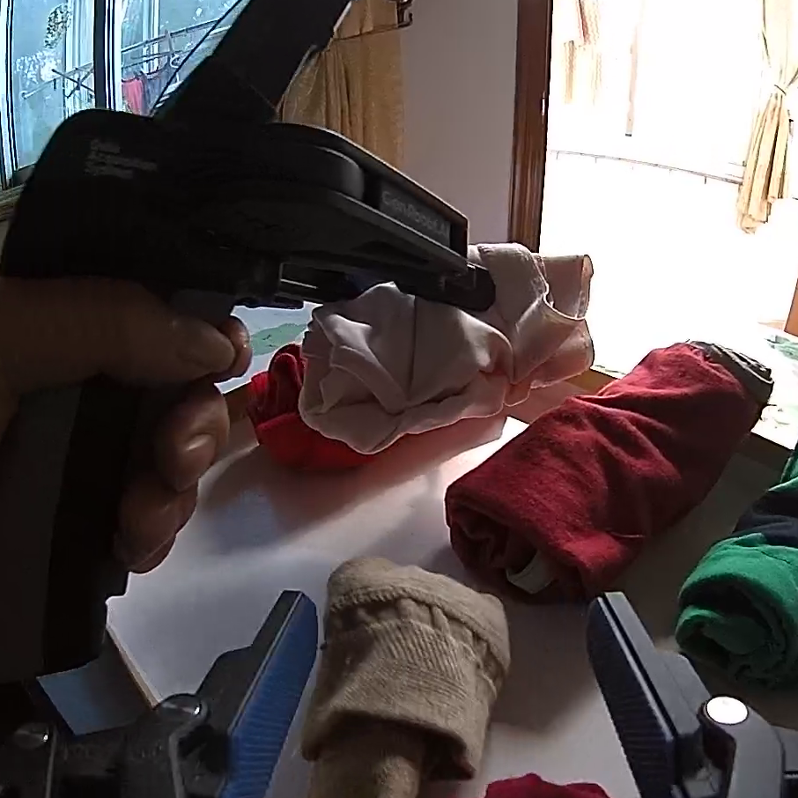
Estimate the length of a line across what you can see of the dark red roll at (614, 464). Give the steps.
Actual size ≈ 5.8 cm
Opposite edges: (564, 400), (665, 531)
Size in pixels = √((665 - 564)² + (531 - 400)²) = 165 px
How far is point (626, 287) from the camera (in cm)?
234.4
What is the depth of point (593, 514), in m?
0.162
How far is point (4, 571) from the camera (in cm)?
8.5
